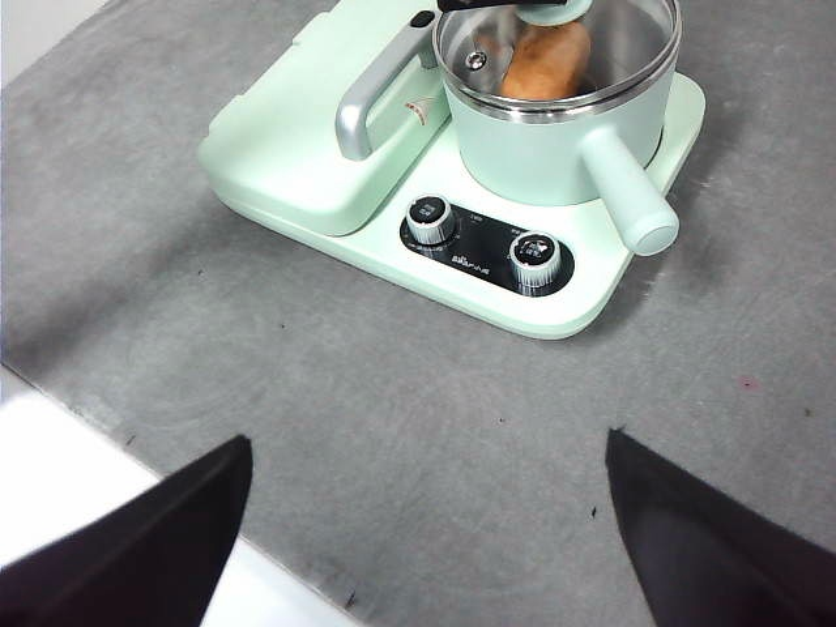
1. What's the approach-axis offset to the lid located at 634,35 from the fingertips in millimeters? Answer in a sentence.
That'd be 341 mm.
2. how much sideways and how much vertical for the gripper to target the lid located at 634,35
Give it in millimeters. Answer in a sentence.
Jog 140 mm to the right and 101 mm up.
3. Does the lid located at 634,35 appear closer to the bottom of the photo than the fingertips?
No.
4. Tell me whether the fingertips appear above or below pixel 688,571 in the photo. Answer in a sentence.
The fingertips appear above pixel 688,571 in the photo.
